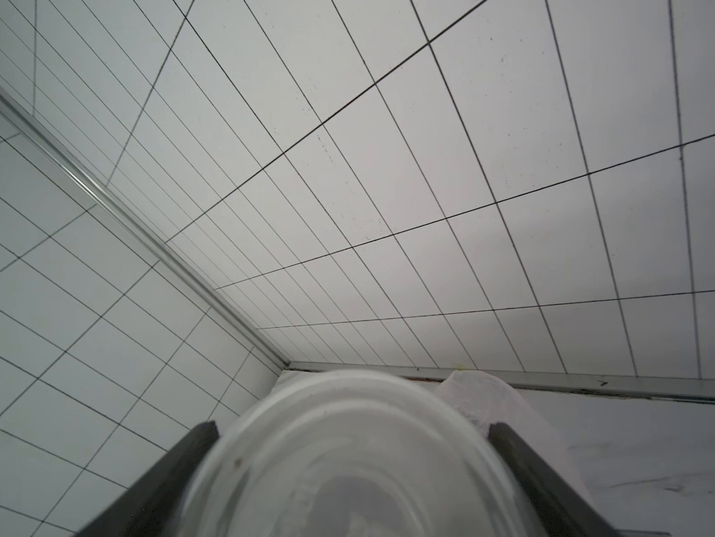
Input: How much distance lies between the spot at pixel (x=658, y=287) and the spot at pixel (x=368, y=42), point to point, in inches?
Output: 14.5 in
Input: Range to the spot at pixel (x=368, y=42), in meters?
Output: 0.273 m
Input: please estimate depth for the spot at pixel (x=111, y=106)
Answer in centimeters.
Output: 47.3 cm
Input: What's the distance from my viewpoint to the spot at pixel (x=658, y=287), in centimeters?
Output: 31.4 cm
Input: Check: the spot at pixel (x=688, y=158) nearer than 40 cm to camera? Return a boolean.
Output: true
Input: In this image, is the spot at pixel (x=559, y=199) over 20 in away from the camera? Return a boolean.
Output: false
